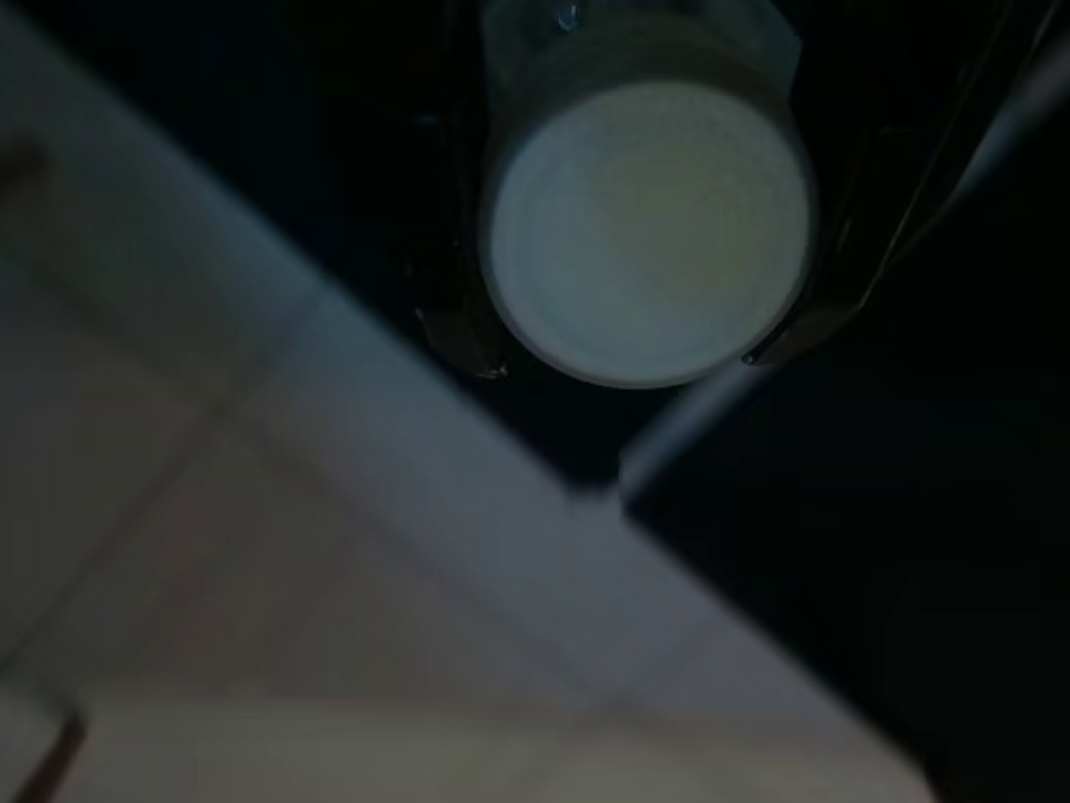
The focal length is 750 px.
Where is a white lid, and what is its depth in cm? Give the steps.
Position in the image: (653, 219)
Endpoints: (487, 234), (809, 234)
Size in pixels = 809 - 487 = 322 px
Real size ≈ 3.2 cm
Distance = focal length · real size / size in pixels = 750 · 3.2 / 322 = 7.5 cm
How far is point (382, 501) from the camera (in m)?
0.862
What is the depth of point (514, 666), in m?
0.951
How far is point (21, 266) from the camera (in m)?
0.810
